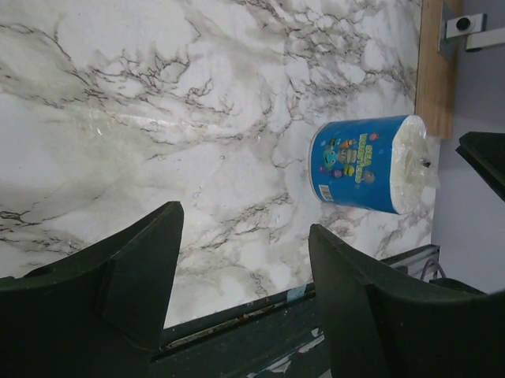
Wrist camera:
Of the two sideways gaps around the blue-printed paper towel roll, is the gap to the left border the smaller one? no
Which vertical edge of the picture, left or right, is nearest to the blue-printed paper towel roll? right
